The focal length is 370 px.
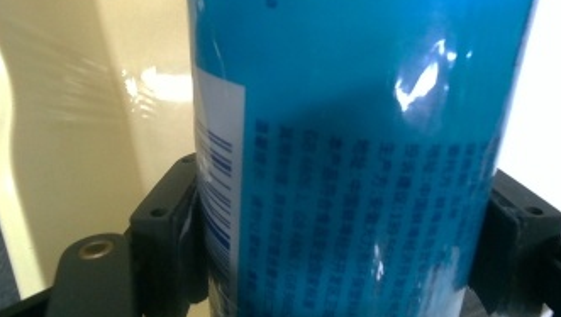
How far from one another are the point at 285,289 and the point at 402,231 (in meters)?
0.02

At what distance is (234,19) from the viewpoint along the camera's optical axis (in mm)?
53

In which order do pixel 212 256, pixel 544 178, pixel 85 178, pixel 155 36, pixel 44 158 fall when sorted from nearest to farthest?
pixel 212 256 < pixel 44 158 < pixel 85 178 < pixel 155 36 < pixel 544 178

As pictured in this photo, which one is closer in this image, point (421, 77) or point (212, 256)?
point (421, 77)

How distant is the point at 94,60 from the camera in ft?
0.87

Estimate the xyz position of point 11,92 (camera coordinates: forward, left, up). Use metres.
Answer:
(0.178, 0.130, 0.032)

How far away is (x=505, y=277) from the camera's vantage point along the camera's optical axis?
0.230 feet

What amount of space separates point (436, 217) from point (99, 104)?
26.2 cm

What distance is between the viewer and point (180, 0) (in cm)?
29.1

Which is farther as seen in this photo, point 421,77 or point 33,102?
point 33,102

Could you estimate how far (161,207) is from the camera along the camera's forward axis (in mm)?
72

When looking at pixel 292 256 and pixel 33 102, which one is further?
pixel 33 102

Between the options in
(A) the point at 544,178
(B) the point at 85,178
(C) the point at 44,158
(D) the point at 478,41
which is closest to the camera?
(D) the point at 478,41

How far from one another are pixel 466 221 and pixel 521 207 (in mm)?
14

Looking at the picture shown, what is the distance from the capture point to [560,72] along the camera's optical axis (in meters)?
0.35

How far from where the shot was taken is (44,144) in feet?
0.66

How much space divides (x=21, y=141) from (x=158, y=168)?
124mm

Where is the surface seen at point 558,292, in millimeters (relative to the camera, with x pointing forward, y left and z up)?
(66, -51, -24)

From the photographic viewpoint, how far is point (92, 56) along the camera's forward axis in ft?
0.87

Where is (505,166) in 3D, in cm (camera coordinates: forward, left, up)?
(34.5, -21.6, -0.8)

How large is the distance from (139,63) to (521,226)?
28.7 centimetres

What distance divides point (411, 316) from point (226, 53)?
0.06 metres

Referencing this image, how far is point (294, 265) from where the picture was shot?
0.204ft
